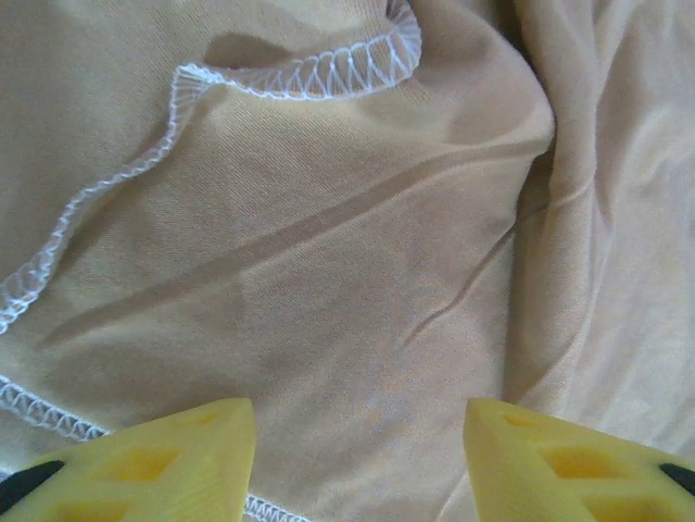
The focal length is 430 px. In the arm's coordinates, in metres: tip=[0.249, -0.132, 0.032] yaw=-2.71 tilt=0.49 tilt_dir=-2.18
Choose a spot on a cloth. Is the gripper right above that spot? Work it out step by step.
Cloth: pixel (358, 261)
Going straight down, the gripper lands at: (327, 383)
Error right in the image ≈ 0.009 m
Error up in the image ≈ 0.032 m
Image right, in the arm's axes = (cos(yaw), sin(yaw)) = (cos(-2.71), sin(-2.71)) = (-0.908, -0.418)
Image up, in the arm's axes = (-sin(yaw), cos(yaw)) = (0.418, -0.908)
Move = error right × image right + error up × image up = 0.009 × (-0.908, -0.418) + 0.032 × (0.418, -0.908) = (0.005, -0.033) m
New position = tip + move = (0.249, -0.132) + (0.005, -0.033) = (0.254, -0.165) m
Distance to move = √(0.005² + (-0.033)²) = 0.033 m
Lined up (within 0.02 m)? 0.033 ≥ 0.02, so no
